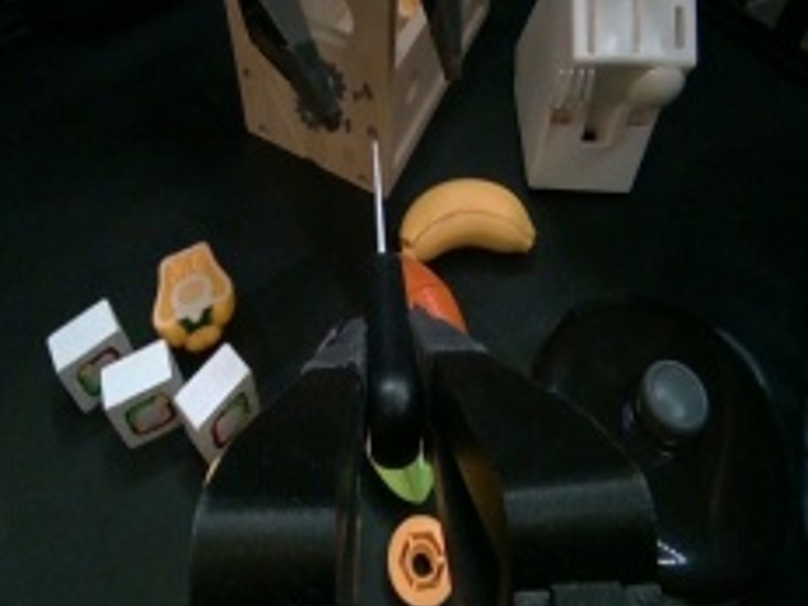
If the screen darkens row by row starting at the top, which of the white knife block located at (599, 54) or the banana located at (463, 211) goes dark first?
=> the white knife block
To shift a digital zoom from framing the banana located at (463, 211) to framing the white knife block located at (599, 54), which horizontal direction must the view pan in the image, right or left?
=> right
If the white knife block located at (599, 54) were shoved to the left across the picture, would it head toward the edge or the middle?
=> the middle
